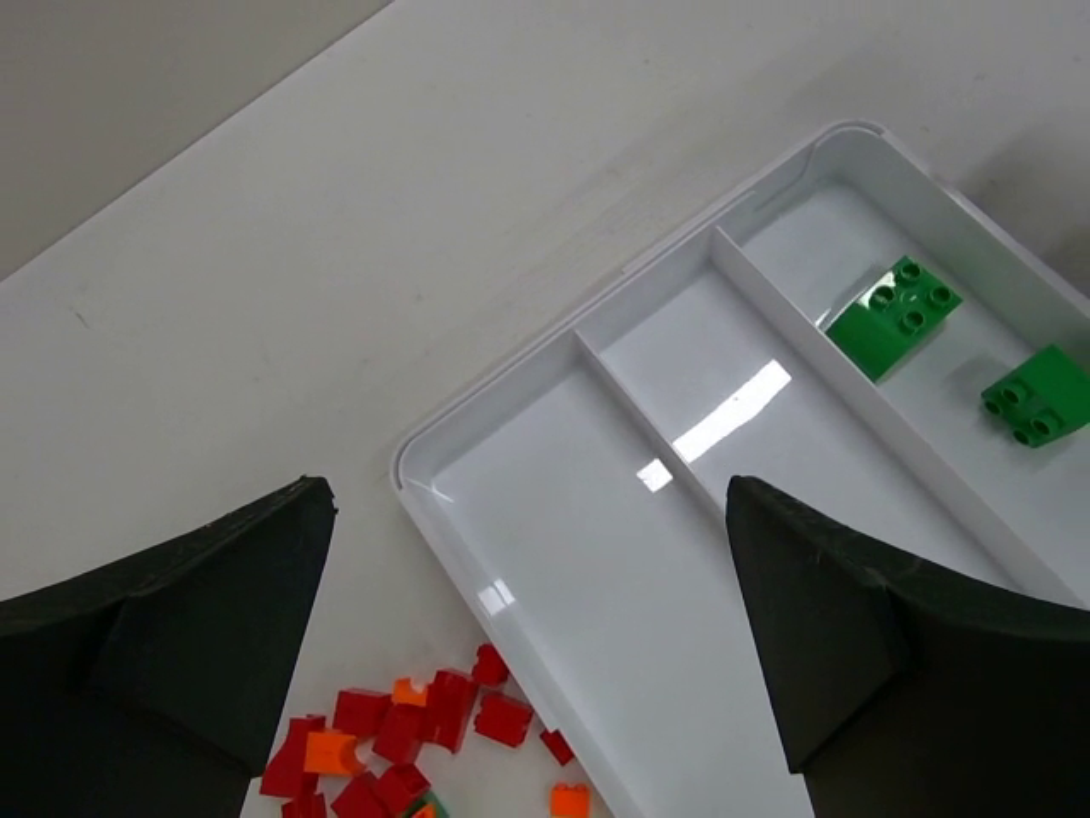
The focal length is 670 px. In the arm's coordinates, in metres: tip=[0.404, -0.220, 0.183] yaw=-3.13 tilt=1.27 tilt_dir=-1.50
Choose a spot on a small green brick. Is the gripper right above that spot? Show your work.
Small green brick: pixel (1043, 399)
Going straight down, the gripper lands at: (601, 583)
Offset right in the picture ≈ 0.180 m
Offset up in the picture ≈ 0.062 m
Picture right, in the arm's axes = (cos(yaw), sin(yaw)) = (cos(-3.13), sin(-3.13)) = (-1.000, -0.012)
Picture up, in the arm's axes = (-sin(yaw), cos(yaw)) = (0.012, -1.000)
Move = offset right · picture right + offset up · picture up = 0.180 · (-1.000, -0.012) + 0.062 · (0.012, -1.000) = (-0.179, -0.064) m
New position = tip + move = (0.404, -0.220) + (-0.179, -0.064) = (0.225, -0.284) m
Length of the move = √((-0.179)² + (-0.064)²) = 0.190 m
Lined up (within 0.02 m)? 0.190 ≥ 0.02, so no
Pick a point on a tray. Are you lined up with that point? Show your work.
Tray: pixel (562, 489)
Going straight down, the gripper lands at: (601, 583)
Offset right in the picture ≈ -0.016 m
Offset up in the picture ≈ 0.044 m
Picture right, in the arm's axes = (cos(yaw), sin(yaw)) = (cos(-3.13), sin(-3.13)) = (-1.000, -0.012)
Picture up, in the arm's axes = (-sin(yaw), cos(yaw)) = (0.012, -1.000)
Move = offset right · picture right + offset up · picture up = -0.016 · (-1.000, -0.012) + 0.044 · (0.012, -1.000) = (0.017, -0.044) m
New position = tip + move = (0.404, -0.220) + (0.017, -0.044) = (0.421, -0.264) m
Length of the move = √(0.017² + (-0.044)²) = 0.047 m
Lined up (within 0.02 m)? 0.047 ≥ 0.02, so no
